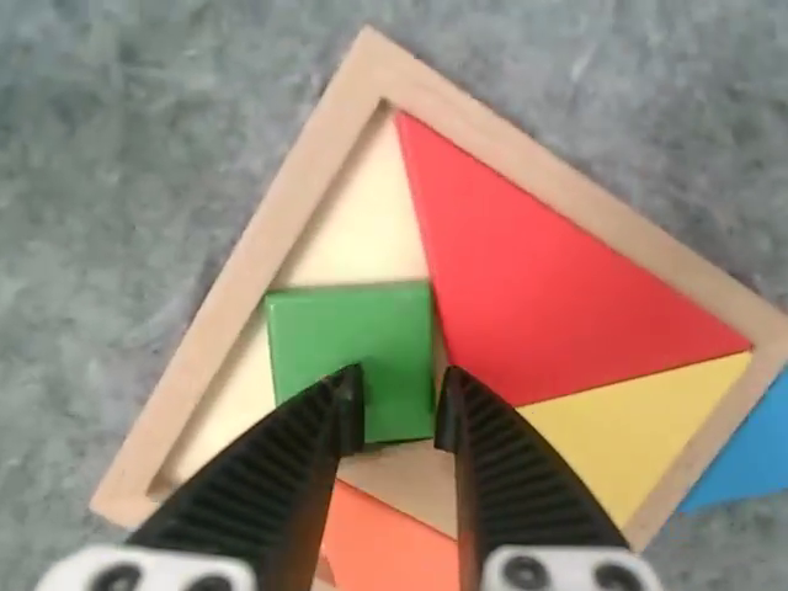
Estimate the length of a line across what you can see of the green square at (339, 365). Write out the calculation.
Actual size ~ 3.6 cm
Opposite edges: (271, 370), (432, 360)
Size in pixels = sqrt((432 - 271)**2 + (370 - 360)**2) = 161 px
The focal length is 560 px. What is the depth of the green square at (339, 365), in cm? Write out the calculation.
Depth = focal length * actual size / size in pixels = 560 * 3.6 / 161 = 12.5 cm
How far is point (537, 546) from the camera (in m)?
0.079
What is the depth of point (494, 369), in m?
0.126
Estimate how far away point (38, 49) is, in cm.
11.7
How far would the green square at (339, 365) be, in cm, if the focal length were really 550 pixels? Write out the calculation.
Depth = focal length * actual size / size in pixels = 550 * 3.6 / 161 = 12.3 cm
